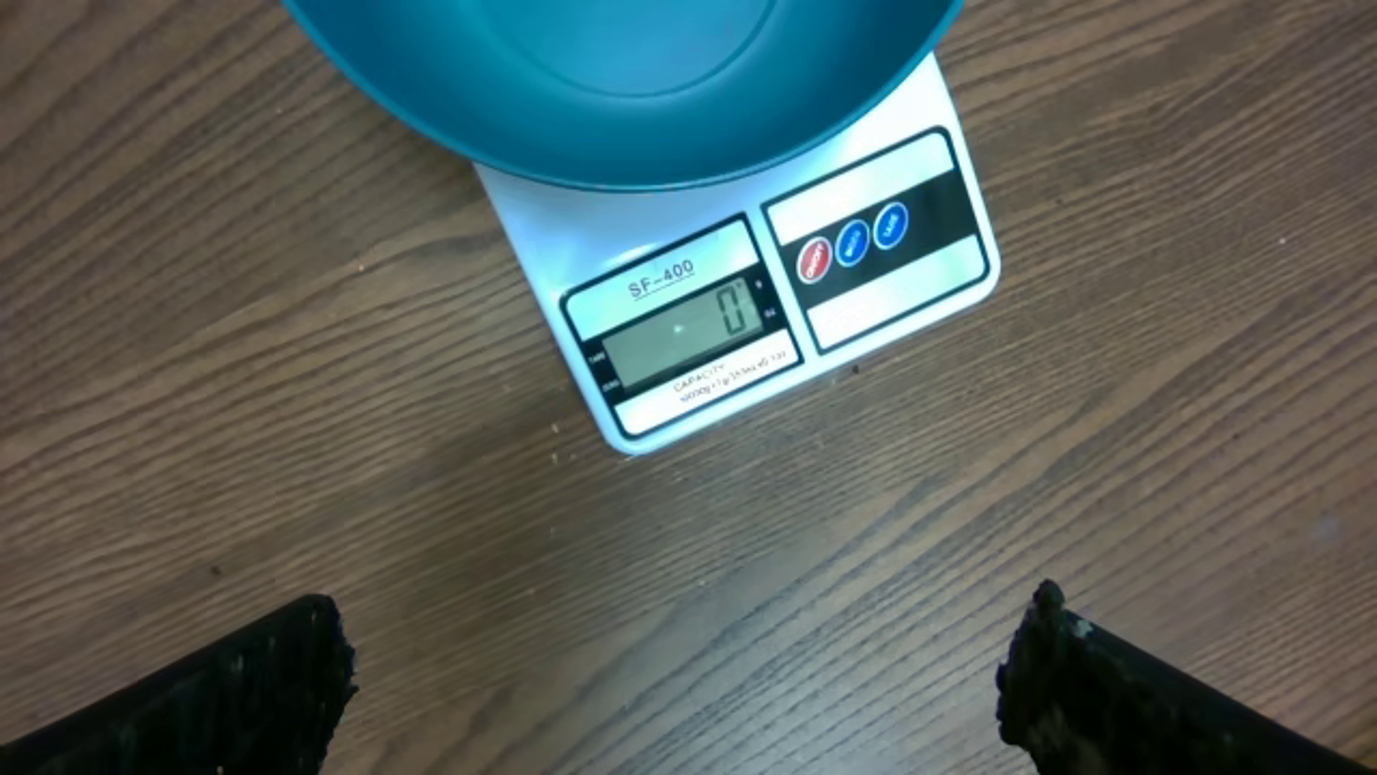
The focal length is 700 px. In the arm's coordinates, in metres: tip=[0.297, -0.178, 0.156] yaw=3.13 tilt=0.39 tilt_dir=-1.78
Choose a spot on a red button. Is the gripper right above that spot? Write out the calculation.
Red button: at (814, 257)
Where the gripper would land: (655, 453)
Gap right in the image ≈ 0.052 m
Gap up in the image ≈ 0.068 m
Image right, in the arm's axes = (cos(yaw), sin(yaw)) = (cos(3.13), sin(3.13)) = (-1.000, 0.012)
Image up, in the arm's axes = (-sin(yaw), cos(yaw)) = (-0.012, -1.000)
Move = gap right · image right + gap up · image up = 0.052 · (-1.000, 0.012) + 0.068 · (-0.012, -1.000) = (-0.053, -0.067) m
New position = tip + move = (0.297, -0.178) + (-0.053, -0.067) = (0.244, -0.245) m
Distance to move = √((-0.053)² + (-0.067)²) = 0.085 m
Lined up (within 0.02 m)? 0.085 ≥ 0.02, so no
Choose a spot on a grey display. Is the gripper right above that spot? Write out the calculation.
Grey display: at (711, 321)
Where the gripper would land: (655, 453)
Gap right in the image ≈ 0.017 m
Gap up in the image ≈ 0.046 m
Image right, in the arm's axes = (cos(yaw), sin(yaw)) = (cos(3.13), sin(3.13)) = (-1.000, 0.012)
Image up, in the arm's axes = (-sin(yaw), cos(yaw)) = (-0.012, -1.000)
Move = gap right · image right + gap up · image up = 0.017 · (-1.000, 0.012) + 0.046 · (-0.012, -1.000) = (-0.018, -0.046) m
New position = tip + move = (0.297, -0.178) + (-0.018, -0.046) = (0.279, -0.224) m
Distance to move = √((-0.018)² + (-0.046)²) = 0.049 m
Lined up (within 0.02 m)? 0.049 ≥ 0.02, so no
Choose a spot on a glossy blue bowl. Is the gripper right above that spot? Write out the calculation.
Glossy blue bowl: at (614, 95)
Where the gripper would land: (655, 453)
Gap right in the image ≈ -0.013 m
Gap up in the image ≈ 0.112 m
Image right, in the arm's axes = (cos(yaw), sin(yaw)) = (cos(3.13), sin(3.13)) = (-1.000, 0.012)
Image up, in the arm's axes = (-sin(yaw), cos(yaw)) = (-0.012, -1.000)
Move = gap right · image right + gap up · image up = -0.013 · (-1.000, 0.012) + 0.112 · (-0.012, -1.000) = (0.012, -0.112) m
New position = tip + move = (0.297, -0.178) + (0.012, -0.112) = (0.309, -0.290) m
Distance to move = √(0.012² + (-0.112)²) = 0.113 m
Lined up (within 0.02 m)? 0.113 ≥ 0.02, so no
